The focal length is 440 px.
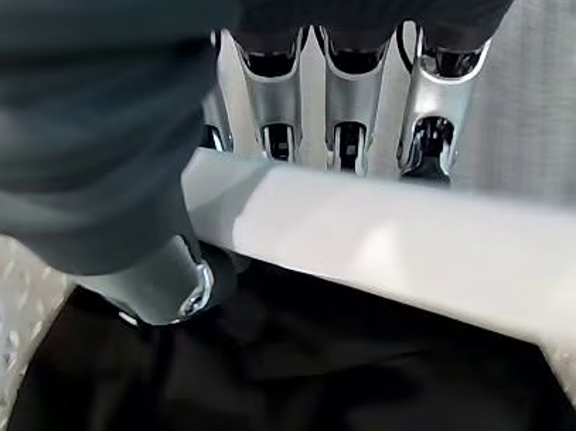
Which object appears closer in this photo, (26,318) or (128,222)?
(128,222)

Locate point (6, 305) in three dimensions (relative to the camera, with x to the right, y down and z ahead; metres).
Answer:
(-0.103, 0.034, 0.167)

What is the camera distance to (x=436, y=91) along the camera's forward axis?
124 mm

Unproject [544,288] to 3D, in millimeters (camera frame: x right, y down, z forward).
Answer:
(45, 13, 75)

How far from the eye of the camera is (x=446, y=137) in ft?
0.427

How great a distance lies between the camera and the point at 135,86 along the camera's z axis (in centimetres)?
5.5

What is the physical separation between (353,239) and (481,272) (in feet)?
0.083

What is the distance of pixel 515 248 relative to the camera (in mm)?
79

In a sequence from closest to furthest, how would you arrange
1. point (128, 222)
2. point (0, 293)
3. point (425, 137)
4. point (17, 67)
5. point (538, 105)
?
1. point (17, 67)
2. point (128, 222)
3. point (425, 137)
4. point (0, 293)
5. point (538, 105)

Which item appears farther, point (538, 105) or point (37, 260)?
point (538, 105)

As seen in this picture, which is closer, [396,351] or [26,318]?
[396,351]

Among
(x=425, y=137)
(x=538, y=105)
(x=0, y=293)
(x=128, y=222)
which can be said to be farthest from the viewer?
(x=538, y=105)

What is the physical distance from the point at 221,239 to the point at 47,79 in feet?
0.199

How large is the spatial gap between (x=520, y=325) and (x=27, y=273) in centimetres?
16.6

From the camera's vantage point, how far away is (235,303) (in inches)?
5.88

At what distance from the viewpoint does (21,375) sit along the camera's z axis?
17.1 centimetres

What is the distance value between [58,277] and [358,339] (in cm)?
11.8

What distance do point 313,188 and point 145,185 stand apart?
41mm

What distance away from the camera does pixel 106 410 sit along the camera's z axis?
0.160m

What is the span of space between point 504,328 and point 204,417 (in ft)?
0.350

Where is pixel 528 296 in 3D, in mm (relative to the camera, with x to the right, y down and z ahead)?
(42, 14, 76)

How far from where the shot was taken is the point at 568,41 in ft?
1.707

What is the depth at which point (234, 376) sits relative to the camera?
0.484ft
